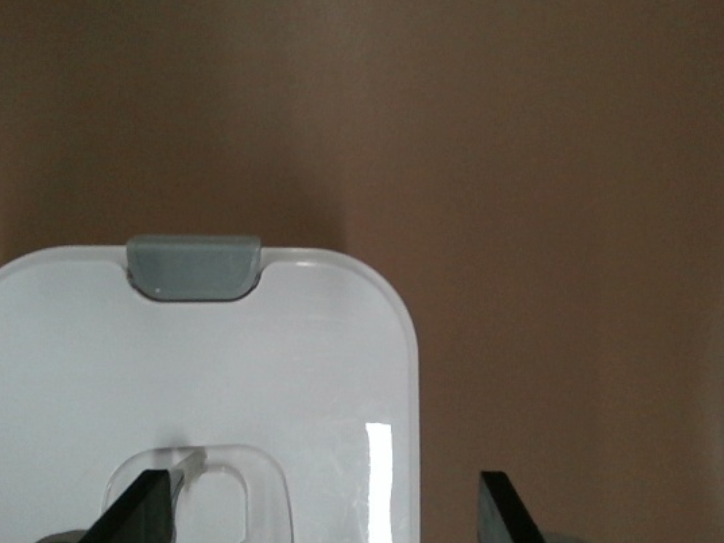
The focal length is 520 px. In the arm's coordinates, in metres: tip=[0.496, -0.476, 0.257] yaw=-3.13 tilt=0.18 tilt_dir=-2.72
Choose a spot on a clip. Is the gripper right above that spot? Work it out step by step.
Clip: at (193, 262)
Where the gripper would land: (303, 417)
Gap right in the picture ≈ -0.053 m
Gap up in the picture ≈ 0.082 m
Picture right, in the arm's axes = (cos(yaw), sin(yaw)) = (cos(-3.13), sin(-3.13)) = (-1.000, -0.012)
Picture up, in the arm's axes = (-sin(yaw), cos(yaw)) = (0.012, -1.000)
Move = gap right × picture right + gap up × picture up = -0.053 × (-1.000, -0.012) + 0.082 × (0.012, -1.000) = (0.054, -0.081) m
Goal = tip + move = (0.496, -0.476) + (0.054, -0.081) = (0.550, -0.557) m
Distance to move = √(0.054² + (-0.081)²) = 0.097 m
Lined up (within 0.02 m)? 0.097 ≥ 0.02, so no
